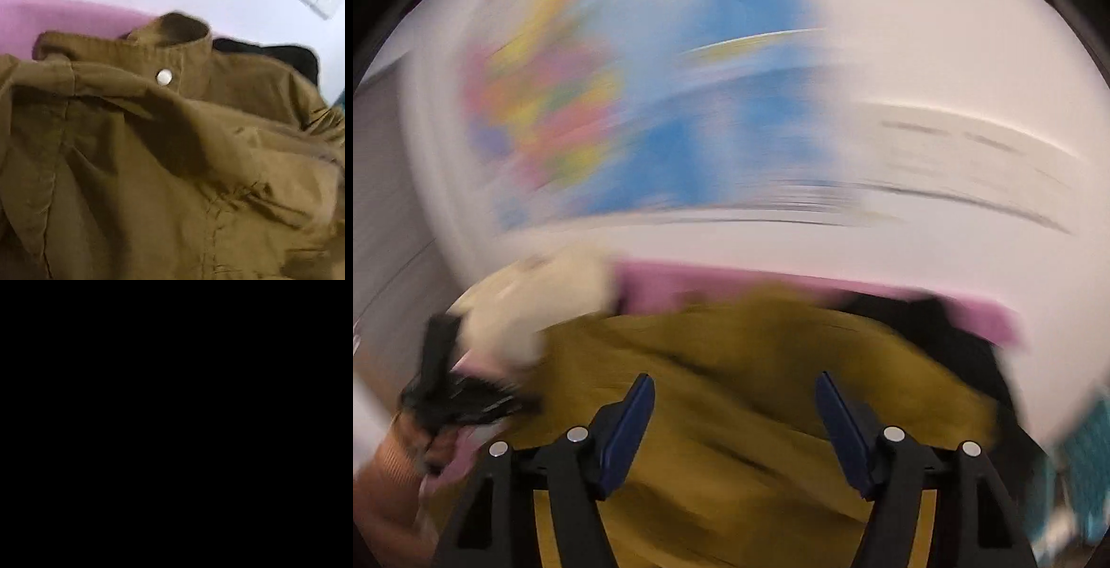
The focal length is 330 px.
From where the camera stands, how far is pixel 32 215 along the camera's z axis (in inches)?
4.20

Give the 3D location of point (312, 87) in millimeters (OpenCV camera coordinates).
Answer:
(177, -72, 383)

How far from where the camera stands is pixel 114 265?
12.0 centimetres

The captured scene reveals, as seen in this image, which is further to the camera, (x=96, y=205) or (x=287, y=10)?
(x=287, y=10)

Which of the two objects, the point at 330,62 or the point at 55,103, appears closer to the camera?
the point at 55,103

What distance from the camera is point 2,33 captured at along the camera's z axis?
259 mm

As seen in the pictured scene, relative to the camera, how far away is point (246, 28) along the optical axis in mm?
464

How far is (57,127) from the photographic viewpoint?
0.419 feet

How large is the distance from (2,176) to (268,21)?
472 millimetres

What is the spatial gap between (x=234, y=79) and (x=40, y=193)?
284 millimetres

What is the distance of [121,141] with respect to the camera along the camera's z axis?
0.458 feet

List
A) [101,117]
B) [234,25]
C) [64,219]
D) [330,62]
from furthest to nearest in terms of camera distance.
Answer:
[330,62] → [234,25] → [101,117] → [64,219]

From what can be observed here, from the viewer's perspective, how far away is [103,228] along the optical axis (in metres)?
0.124

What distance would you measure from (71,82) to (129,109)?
29 millimetres

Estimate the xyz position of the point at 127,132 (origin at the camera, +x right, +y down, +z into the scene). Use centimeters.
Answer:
(-2.0, -0.4, 14.5)

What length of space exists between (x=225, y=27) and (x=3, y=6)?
293mm

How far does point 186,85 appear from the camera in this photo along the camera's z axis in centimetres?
28.7

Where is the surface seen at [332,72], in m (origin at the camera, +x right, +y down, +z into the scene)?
(0.389, -0.179, 0.715)

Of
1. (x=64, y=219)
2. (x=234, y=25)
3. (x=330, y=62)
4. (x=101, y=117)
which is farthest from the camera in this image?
(x=330, y=62)

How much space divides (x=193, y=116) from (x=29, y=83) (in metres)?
0.071

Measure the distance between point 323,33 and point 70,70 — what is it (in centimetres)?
59.8

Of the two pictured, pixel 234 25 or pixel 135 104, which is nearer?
pixel 135 104

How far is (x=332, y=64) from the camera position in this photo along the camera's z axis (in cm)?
69.1
